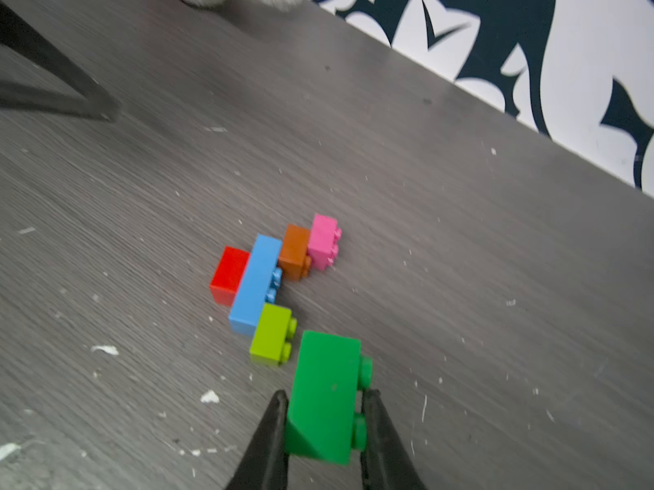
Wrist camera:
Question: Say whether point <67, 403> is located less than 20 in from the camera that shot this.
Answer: yes

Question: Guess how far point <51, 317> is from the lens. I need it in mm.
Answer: 188 mm

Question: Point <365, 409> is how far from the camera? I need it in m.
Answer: 0.081 m

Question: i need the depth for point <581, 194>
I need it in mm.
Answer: 356 mm

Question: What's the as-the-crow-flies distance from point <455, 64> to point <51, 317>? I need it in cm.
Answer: 58.0 cm

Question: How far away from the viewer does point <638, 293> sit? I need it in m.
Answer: 0.289 m

